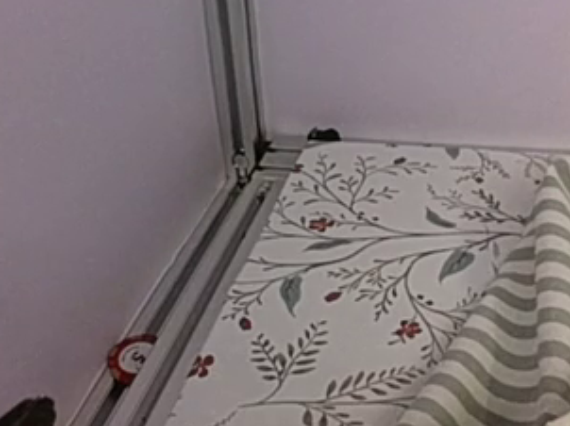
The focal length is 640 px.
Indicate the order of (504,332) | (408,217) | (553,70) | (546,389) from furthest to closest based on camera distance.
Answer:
1. (553,70)
2. (408,217)
3. (504,332)
4. (546,389)

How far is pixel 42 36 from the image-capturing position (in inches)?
11.56

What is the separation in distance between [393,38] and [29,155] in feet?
0.97

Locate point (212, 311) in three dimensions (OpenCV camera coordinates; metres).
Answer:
(-0.041, 0.056, 0.358)

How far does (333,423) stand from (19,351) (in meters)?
0.16

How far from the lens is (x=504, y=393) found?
0.893 ft

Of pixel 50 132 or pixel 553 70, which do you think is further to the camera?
pixel 553 70

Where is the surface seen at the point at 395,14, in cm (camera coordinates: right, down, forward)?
(8.3, -15.0, 46.4)

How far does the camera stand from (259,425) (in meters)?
0.28

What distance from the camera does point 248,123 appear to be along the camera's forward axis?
1.750 feet

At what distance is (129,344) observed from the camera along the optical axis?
395mm

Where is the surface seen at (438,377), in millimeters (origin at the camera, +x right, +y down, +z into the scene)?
(68, 75, 279)

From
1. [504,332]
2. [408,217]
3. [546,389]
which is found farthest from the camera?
[408,217]

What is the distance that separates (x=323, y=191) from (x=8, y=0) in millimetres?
247

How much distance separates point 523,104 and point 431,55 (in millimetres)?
84

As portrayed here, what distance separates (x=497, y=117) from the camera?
1.606 ft

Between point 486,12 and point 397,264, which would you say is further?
point 486,12

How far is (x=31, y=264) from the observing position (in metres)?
0.31

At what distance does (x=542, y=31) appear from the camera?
439 mm

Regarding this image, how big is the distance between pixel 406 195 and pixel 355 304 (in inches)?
4.42

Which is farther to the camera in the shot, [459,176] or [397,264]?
[459,176]

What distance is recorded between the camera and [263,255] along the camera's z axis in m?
0.39

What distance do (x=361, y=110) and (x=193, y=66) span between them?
0.469ft
